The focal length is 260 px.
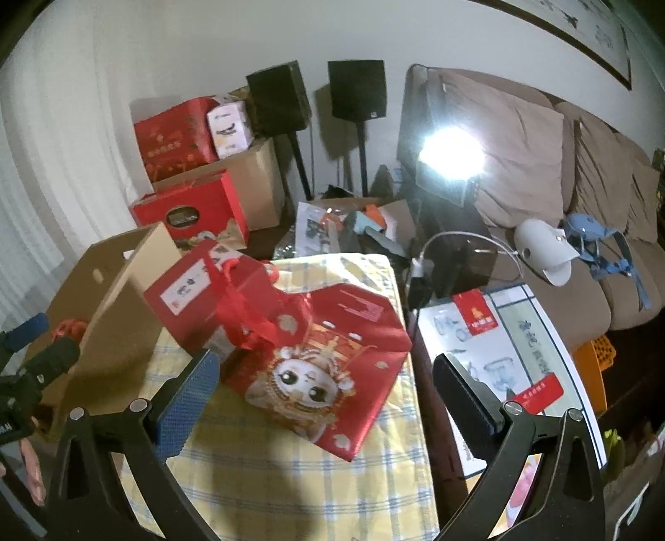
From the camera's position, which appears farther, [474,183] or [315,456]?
[474,183]

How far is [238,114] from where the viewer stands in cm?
60.5

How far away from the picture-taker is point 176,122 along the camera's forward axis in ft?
1.745

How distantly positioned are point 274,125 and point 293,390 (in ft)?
2.394

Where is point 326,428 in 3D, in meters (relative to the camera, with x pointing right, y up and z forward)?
(-0.005, -0.140, 0.200)

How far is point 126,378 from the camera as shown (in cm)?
23.2

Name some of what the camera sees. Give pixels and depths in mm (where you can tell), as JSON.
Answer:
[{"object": "bright lamp", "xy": [452, 154], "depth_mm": 486}, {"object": "sofa", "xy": [542, 174]}, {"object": "white printed board", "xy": [492, 355], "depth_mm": 334}, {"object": "ribbon", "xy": [225, 297], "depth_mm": 226}, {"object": "red cartoon-print bag", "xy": [320, 371], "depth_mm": 245}, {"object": "yellow checked table", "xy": [270, 472], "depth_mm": 187}]

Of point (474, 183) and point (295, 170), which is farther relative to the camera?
point (295, 170)

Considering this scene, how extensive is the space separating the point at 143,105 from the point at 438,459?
47.97 inches

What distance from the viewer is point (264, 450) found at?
0.671 ft

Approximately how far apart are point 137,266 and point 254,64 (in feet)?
2.866

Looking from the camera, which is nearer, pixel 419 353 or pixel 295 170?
pixel 419 353

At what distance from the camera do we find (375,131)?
0.949m

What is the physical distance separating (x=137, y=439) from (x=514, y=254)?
32.05 inches

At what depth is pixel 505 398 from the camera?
27.8 centimetres

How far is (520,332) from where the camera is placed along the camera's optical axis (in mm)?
350

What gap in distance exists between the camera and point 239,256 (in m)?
0.267

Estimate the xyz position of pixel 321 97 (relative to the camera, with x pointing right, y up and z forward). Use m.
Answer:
(-0.038, 0.676, 0.841)
